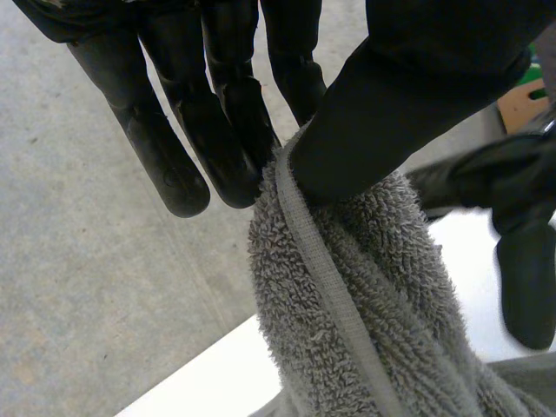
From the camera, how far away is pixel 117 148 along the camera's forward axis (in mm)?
633

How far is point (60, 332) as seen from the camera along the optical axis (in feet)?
1.883

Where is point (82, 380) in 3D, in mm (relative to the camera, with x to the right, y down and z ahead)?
(-341, 292, 585)

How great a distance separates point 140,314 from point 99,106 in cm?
39.4

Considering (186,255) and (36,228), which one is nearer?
(36,228)

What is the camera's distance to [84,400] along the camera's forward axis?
584 mm

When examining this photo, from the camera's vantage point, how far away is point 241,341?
0.651m

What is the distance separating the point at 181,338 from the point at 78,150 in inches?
15.71

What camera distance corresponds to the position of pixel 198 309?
686mm

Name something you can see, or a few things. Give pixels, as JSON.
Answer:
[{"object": "hemmed towel", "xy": [347, 294]}]

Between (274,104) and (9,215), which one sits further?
(274,104)

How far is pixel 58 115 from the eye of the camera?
0.591 metres

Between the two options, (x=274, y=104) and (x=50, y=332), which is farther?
(x=274, y=104)

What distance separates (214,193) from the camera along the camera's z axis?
2.348 feet

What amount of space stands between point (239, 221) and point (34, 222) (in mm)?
368

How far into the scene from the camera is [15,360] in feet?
1.784

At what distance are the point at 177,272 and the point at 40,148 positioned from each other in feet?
1.059

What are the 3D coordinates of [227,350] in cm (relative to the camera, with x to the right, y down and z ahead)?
(-9.8, 26.3, 64.3)
